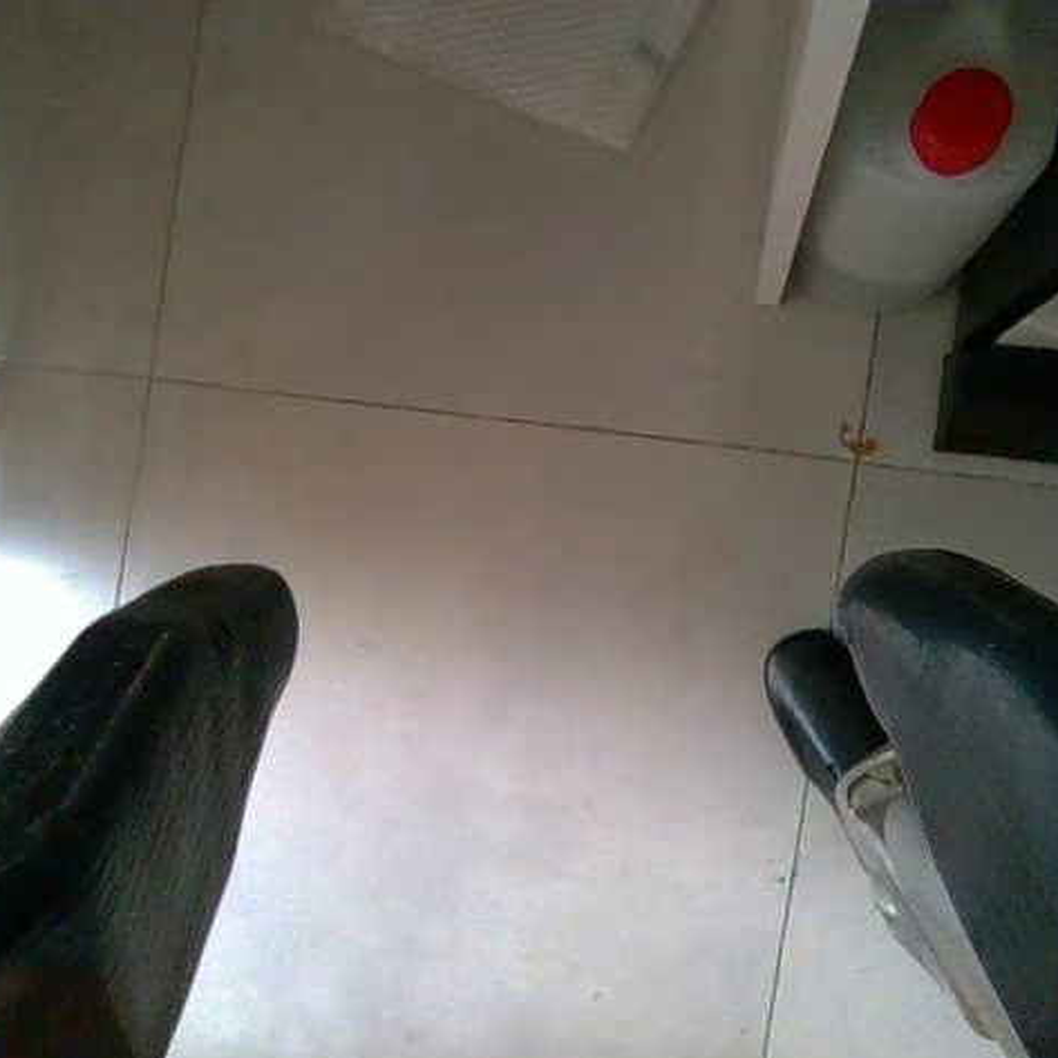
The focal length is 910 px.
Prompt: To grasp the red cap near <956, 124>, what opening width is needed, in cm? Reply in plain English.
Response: Width-wise, the red cap near <956, 124> comes in at 4.1 cm.

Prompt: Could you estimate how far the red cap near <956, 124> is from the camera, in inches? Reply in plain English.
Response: Seen from the camera, the red cap near <956, 124> lies at a depth of 15.9 in.

